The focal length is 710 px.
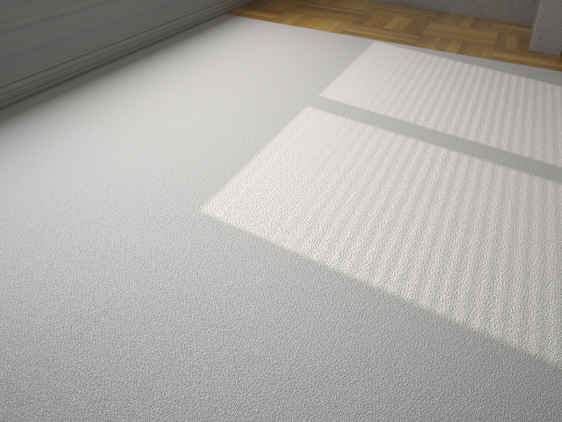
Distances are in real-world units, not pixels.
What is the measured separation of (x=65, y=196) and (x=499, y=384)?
1.42m

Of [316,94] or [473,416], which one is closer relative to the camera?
[473,416]

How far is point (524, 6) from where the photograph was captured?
5.60 meters

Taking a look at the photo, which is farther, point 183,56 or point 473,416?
point 183,56

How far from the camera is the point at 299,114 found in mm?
3231

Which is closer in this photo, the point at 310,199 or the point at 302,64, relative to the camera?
the point at 310,199

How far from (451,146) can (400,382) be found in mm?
1612

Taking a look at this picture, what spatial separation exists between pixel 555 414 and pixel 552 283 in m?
0.59

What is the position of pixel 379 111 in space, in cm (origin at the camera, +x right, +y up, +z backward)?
(47, 47, -338)

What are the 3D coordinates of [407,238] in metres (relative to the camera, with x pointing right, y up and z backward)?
(0.40, -0.09, -2.28)

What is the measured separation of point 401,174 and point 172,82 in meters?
1.33

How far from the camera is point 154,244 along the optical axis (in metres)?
2.09

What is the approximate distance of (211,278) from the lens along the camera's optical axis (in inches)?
77.2

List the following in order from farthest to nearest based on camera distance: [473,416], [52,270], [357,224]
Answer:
[357,224] → [52,270] → [473,416]

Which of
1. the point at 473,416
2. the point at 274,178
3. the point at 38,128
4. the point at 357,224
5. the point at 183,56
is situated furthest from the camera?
the point at 183,56

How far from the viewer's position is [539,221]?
249cm

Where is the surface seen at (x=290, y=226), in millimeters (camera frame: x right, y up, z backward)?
(29, -49, -2270)

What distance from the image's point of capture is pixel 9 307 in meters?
1.75

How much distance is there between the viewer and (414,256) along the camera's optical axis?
2.18m

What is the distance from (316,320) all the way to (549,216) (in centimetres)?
113

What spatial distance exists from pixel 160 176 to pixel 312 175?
0.56 meters

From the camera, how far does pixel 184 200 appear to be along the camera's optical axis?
7.73 ft

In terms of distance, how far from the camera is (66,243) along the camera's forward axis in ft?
6.71
